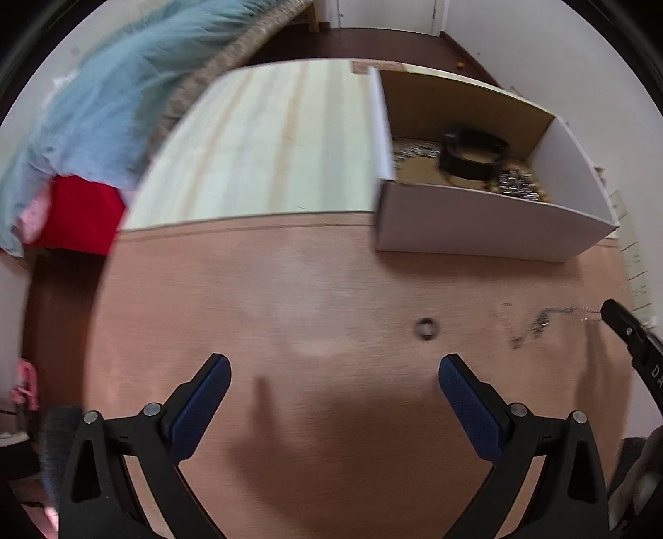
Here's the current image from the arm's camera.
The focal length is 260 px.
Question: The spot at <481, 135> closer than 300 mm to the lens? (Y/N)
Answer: Y

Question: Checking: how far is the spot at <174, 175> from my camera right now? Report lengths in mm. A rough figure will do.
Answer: About 204 mm

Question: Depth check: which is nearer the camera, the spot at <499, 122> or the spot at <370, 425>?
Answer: The spot at <370, 425>

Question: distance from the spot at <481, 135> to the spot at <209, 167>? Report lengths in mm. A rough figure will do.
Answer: About 252 mm

